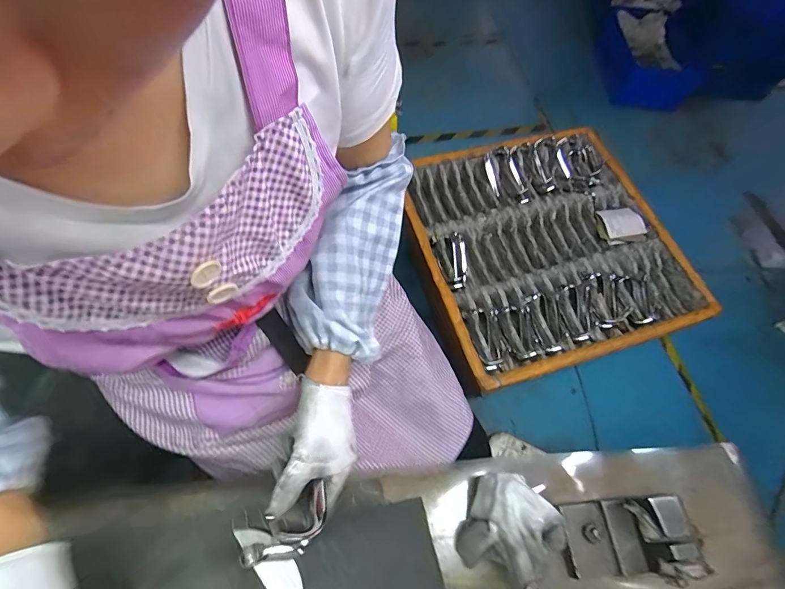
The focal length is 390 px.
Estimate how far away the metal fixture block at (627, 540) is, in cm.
36.4
